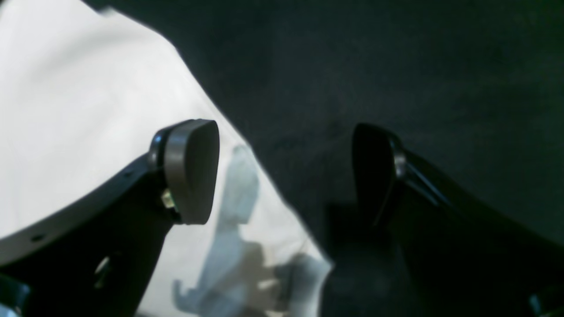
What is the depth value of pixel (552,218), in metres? 0.128 m
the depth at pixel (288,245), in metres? 0.143 m
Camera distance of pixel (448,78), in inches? 5.6 in
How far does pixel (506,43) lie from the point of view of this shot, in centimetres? 14.0 cm
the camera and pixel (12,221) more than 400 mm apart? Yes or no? no
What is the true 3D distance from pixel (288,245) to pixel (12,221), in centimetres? 19.7 cm
